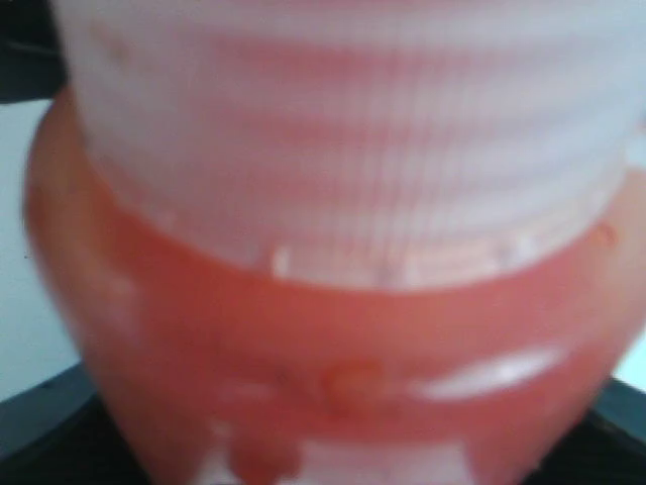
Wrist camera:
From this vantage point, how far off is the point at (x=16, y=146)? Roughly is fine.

Looks like 0.25 m.

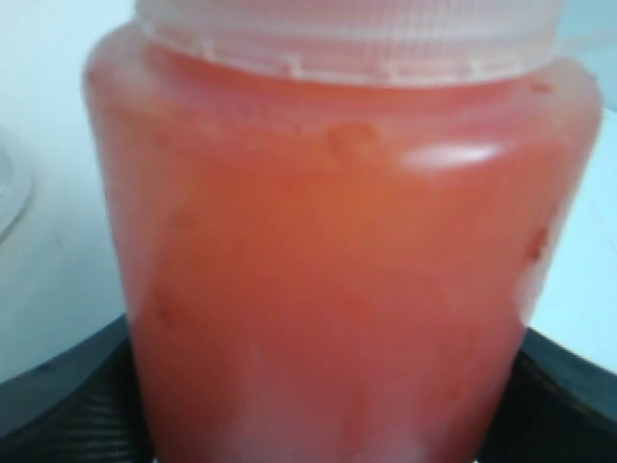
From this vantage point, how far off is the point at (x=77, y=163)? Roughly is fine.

Looks like 0.21 m.

